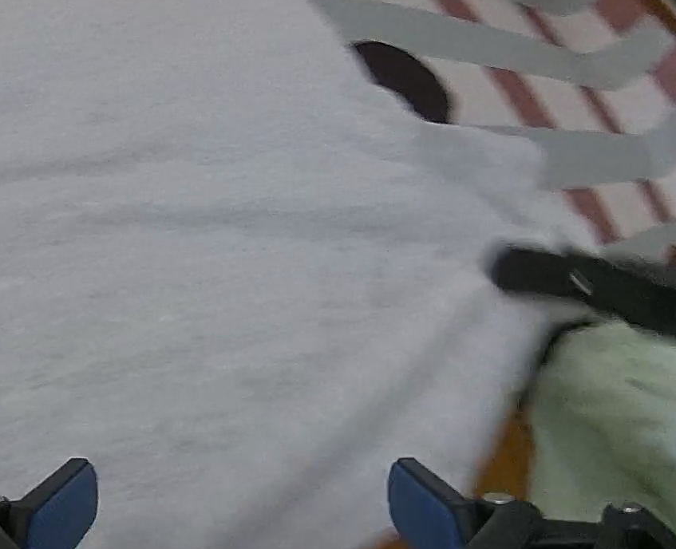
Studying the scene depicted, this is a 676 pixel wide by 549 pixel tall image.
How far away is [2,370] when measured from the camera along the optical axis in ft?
0.579

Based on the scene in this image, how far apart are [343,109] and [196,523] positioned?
0.256 metres

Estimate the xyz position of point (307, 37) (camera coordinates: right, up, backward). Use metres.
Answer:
(-0.016, 0.162, -0.381)

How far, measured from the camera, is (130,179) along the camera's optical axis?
0.246m

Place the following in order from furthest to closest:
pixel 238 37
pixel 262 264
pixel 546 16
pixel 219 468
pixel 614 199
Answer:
pixel 546 16, pixel 614 199, pixel 238 37, pixel 262 264, pixel 219 468

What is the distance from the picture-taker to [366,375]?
0.862ft

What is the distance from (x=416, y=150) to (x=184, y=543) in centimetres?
27.5

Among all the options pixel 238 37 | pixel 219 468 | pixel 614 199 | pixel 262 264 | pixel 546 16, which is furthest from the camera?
pixel 546 16

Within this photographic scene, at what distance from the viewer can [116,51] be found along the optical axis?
28.3cm

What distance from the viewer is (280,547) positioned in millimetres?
203

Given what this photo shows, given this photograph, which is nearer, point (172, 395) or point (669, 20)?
point (172, 395)

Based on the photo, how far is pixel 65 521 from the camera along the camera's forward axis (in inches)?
4.05

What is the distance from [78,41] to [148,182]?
10.0cm

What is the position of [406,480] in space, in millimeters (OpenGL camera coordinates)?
(16, -45, -125)

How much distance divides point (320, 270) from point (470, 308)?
0.314 feet

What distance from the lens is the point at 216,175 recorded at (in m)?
0.274

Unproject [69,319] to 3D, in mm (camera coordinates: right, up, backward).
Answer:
(-97, -15, -200)

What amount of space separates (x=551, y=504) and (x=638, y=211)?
0.402 metres

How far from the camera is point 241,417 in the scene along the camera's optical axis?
0.717 ft

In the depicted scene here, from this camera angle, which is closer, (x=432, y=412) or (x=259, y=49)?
(x=432, y=412)

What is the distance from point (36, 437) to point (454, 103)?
0.393 m

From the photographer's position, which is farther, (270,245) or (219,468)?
(270,245)

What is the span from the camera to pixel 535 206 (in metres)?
0.444
